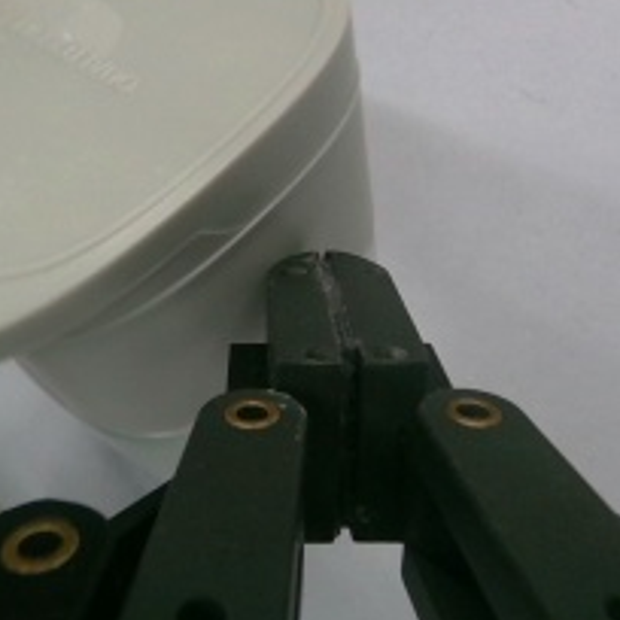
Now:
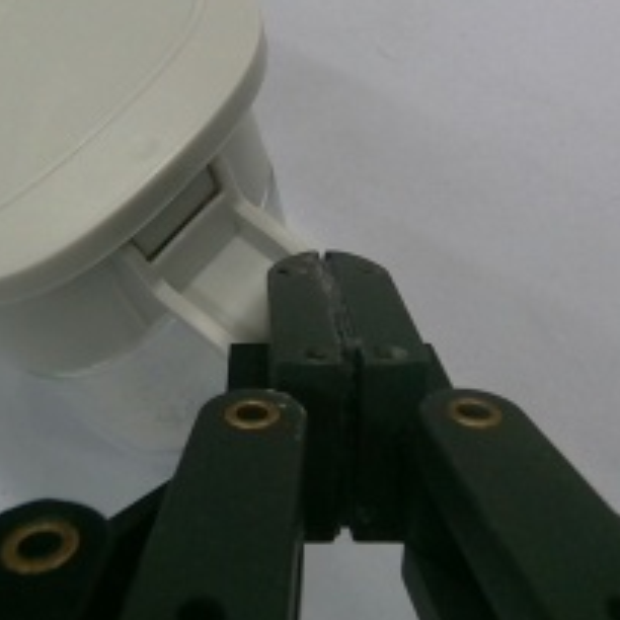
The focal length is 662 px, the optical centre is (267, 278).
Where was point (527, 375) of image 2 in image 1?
out of view
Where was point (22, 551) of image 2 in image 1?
on the gripper
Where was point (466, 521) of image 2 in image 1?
on the gripper
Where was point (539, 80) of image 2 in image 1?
out of view
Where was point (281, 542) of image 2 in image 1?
on the gripper
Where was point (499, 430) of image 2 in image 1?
on the gripper
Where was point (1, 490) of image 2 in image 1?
hidden
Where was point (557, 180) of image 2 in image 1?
out of view
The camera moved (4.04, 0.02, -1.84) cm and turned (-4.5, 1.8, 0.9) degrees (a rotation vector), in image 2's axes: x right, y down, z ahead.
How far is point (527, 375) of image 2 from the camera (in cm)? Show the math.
Match in image 1: out of view, so can't triangulate
Depth ≈ 17.6 cm
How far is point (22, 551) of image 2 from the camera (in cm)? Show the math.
Match in image 1: it moves with the camera, so can't triangulate
Depth ≈ 5.8 cm
